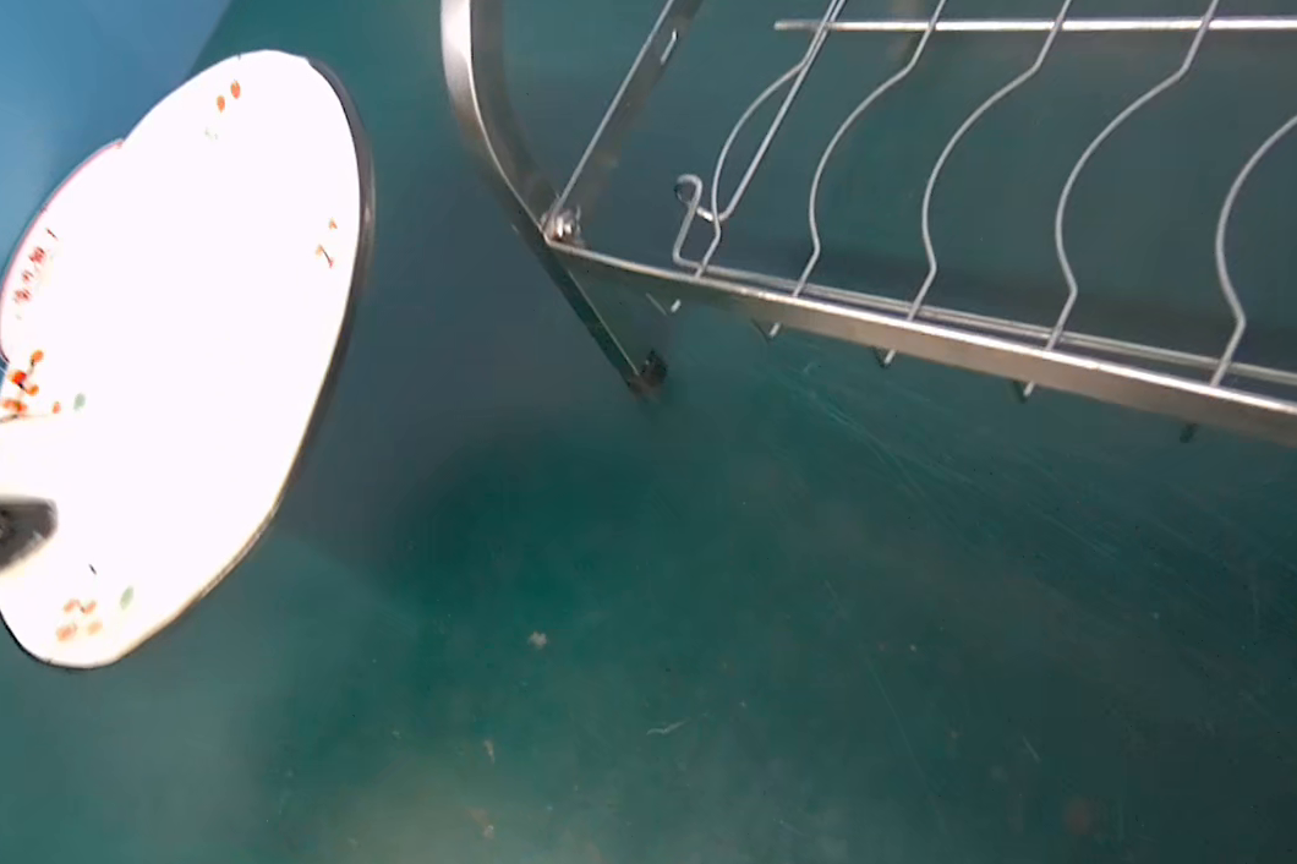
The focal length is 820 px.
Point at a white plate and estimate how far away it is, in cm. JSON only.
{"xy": [186, 322], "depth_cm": 28.6}
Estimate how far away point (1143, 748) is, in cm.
20.5
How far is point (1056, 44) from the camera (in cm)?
27.4
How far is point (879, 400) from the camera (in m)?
0.268
